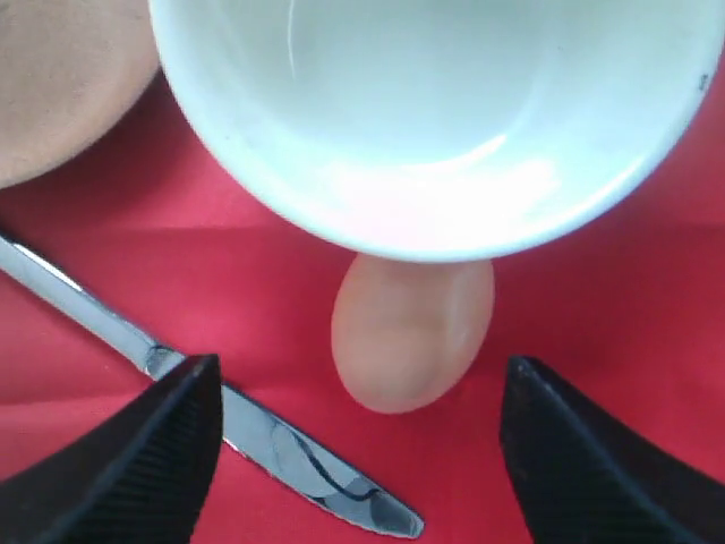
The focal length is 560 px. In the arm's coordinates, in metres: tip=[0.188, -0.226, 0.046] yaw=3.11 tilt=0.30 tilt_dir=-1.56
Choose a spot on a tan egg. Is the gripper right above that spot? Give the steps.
Tan egg: at (411, 322)
Spot straight below the gripper: (368, 361)
Gap right in the image ≈ 0.011 m
Gap up in the image ≈ 0.011 m
Image right, in the arm's axes = (cos(yaw), sin(yaw)) = (cos(3.11), sin(3.11)) = (-1.000, 0.032)
Image up, in the arm's axes = (-sin(yaw), cos(yaw)) = (-0.032, -1.000)
Move = gap right * image right + gap up * image up = 0.011 * (-1.000, 0.032) + 0.011 * (-0.032, -1.000) = (-0.011, -0.011) m
Goal = tip + move = (0.188, -0.226) + (-0.011, -0.011) = (0.177, -0.237) m
Distance to move = sqrt((-0.011)^2 + (-0.011)^2) = 0.016 m
Lined up (within 0.02 m)? 0.016 < 0.02, so yes
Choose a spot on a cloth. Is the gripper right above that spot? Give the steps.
Cloth: at (617, 303)
Spot straight below the gripper: (368, 361)
Gap right in the image ≈ 0.077 m
Gap up in the image ≈ 0.012 m
Image right, in the arm's axes = (cos(yaw), sin(yaw)) = (cos(3.11), sin(3.11)) = (-1.000, 0.032)
Image up, in the arm's axes = (-sin(yaw), cos(yaw)) = (-0.032, -1.000)
Move = gap right * image right + gap up * image up = 0.077 * (-1.000, 0.032) + 0.012 * (-0.032, -1.000) = (-0.077, -0.010) m
Goal = tip + move = (0.188, -0.226) + (-0.077, -0.010) = (0.111, -0.236) m
Distance to move = sqrt((-0.077)^2 + (-0.010)^2) = 0.078 m
Lined up (within 0.02 m)? 0.078 >= 0.02, so no
